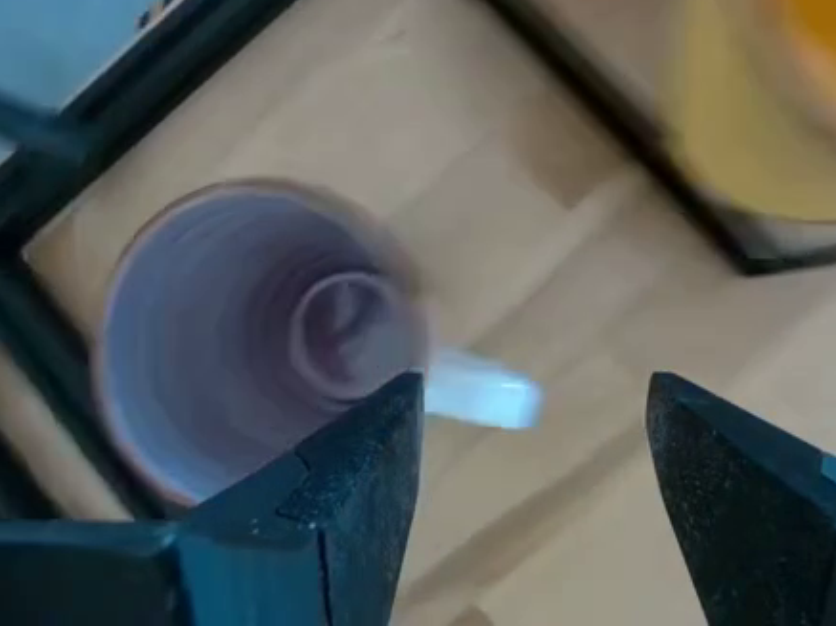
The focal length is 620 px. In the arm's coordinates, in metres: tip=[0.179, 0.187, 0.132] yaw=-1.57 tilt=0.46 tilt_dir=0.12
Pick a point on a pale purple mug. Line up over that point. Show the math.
Pale purple mug: at (251, 347)
Where the gripper would land: (527, 381)
Error right in the image ~ -0.096 m
Error up in the image ~ 0.010 m
Image right, in the arm's axes = (cos(yaw), sin(yaw)) = (cos(-1.57), sin(-1.57)) = (0.001, -1.000)
Image up, in the arm's axes = (-sin(yaw), cos(yaw)) = (1.000, 0.001)
Move = error right * image right + error up * image up = -0.096 * (0.001, -1.000) + 0.010 * (1.000, 0.001) = (0.010, 0.096) m
Goal = tip + move = (0.179, 0.187) + (0.010, 0.096) = (0.189, 0.283) m
Length of the move = sqrt(0.010**2 + 0.096**2) = 0.097 m
Lined up before the move (within 0.02 m)? 0.097 >= 0.02, so no
